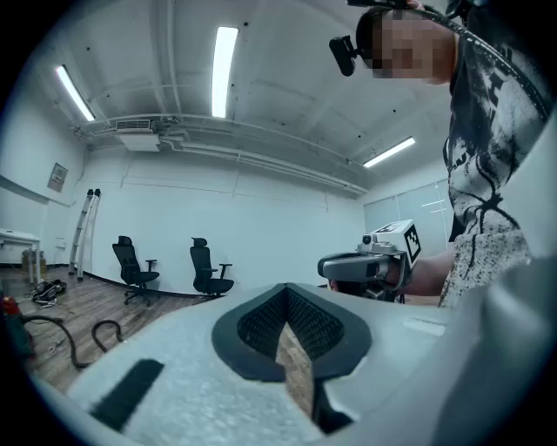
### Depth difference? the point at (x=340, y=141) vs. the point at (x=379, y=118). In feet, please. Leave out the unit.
2.9

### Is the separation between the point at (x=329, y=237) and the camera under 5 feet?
No.

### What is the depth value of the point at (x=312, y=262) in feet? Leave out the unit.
10.0

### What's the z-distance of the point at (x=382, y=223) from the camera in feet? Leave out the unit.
10.3

